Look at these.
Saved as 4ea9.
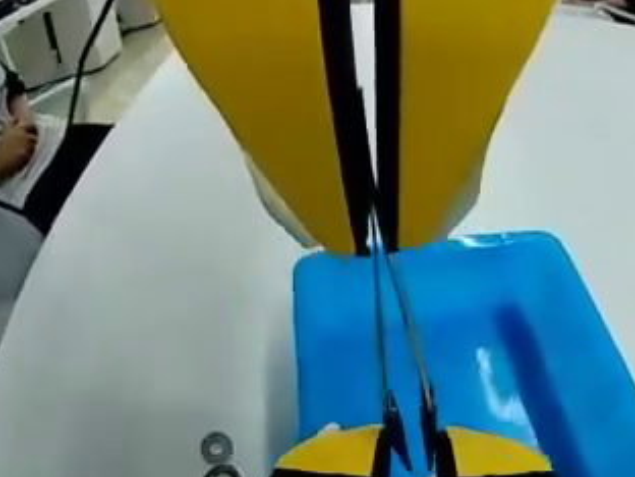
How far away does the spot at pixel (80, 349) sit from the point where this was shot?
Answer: 22.6 centimetres
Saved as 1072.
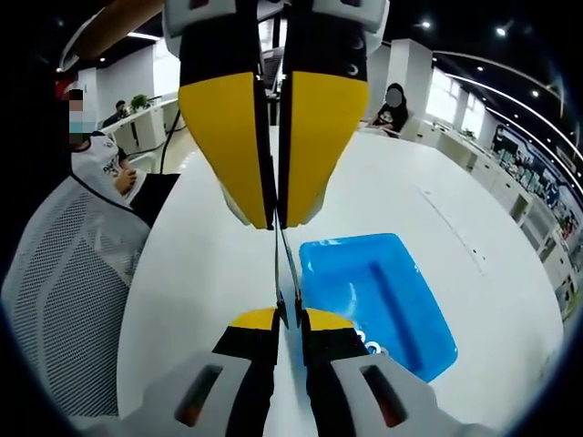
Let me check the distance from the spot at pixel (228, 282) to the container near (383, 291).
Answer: 18.6 centimetres
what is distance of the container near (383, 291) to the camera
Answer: 20.5 centimetres
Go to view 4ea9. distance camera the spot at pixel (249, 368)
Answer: 21.0 centimetres
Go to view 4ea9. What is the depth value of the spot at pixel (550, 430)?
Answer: 15.9 centimetres
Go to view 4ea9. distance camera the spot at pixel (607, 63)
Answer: 47.1 centimetres
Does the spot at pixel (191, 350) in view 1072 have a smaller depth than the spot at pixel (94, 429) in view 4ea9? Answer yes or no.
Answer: Yes
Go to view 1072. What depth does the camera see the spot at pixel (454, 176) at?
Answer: 55.7 centimetres
